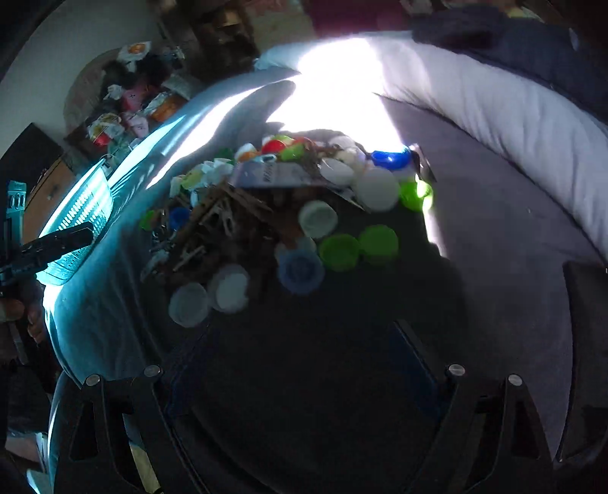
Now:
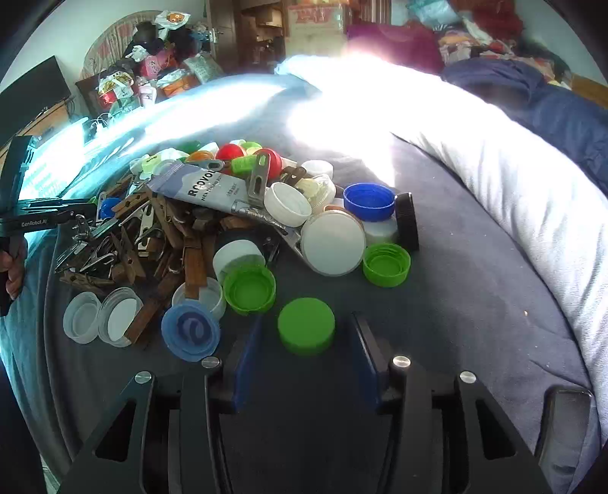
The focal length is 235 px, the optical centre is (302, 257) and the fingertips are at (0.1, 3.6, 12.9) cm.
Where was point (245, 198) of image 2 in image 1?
[306, 174]
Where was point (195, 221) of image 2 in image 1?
[273, 199]
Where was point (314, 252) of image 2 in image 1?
[368, 197]
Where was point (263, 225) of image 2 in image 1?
[323, 189]
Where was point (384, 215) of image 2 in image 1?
[405, 164]
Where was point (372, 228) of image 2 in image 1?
[399, 174]
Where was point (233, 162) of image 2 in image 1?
[282, 153]
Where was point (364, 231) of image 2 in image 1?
[396, 177]
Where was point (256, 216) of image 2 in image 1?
[319, 184]
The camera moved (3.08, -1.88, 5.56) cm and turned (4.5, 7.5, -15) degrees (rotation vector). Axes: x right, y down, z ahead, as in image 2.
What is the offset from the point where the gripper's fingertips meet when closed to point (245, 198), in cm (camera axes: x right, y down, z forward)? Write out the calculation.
In image 1: (306, 174)
Lens distortion: too large to triangulate
Estimated depth ~ 14.5 cm
Right of the camera ~ -3.7 cm
Down from the camera ~ -3.8 cm
Offset = (right, down, depth) - fingertips = (-3.7, -3.8, 14.5) - (0.1, 3.6, 12.9) = (-3.8, -7.4, 1.6) cm
Is that point where the fingertips would close? no
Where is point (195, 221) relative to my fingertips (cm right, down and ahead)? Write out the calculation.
In image 1: (273, 199)
Lens distortion: too large to triangulate
Estimated depth ~ 13.7 cm
Right of the camera ~ -6.9 cm
Down from the camera ~ -2.3 cm
Offset = (right, down, depth) - fingertips = (-6.9, -2.3, 13.7) - (0.1, 3.6, 12.9) = (-7.0, -5.9, 0.8) cm
Is that point where the fingertips would close? no
